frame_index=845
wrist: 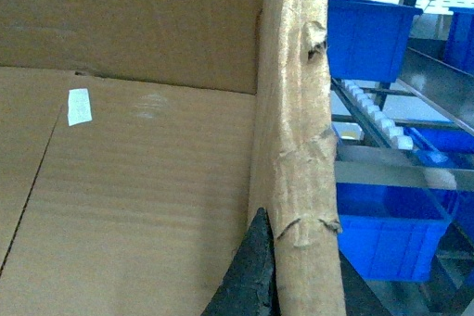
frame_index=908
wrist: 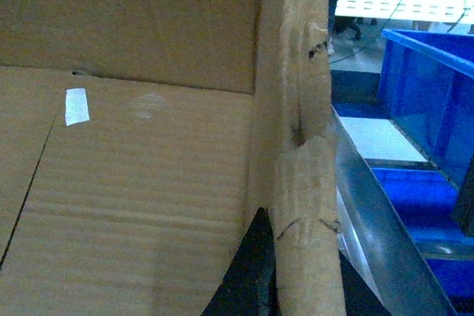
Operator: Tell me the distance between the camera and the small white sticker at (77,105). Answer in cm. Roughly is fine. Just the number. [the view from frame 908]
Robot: 28
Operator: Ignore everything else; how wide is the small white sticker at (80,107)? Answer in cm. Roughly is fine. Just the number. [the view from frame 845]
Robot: 2
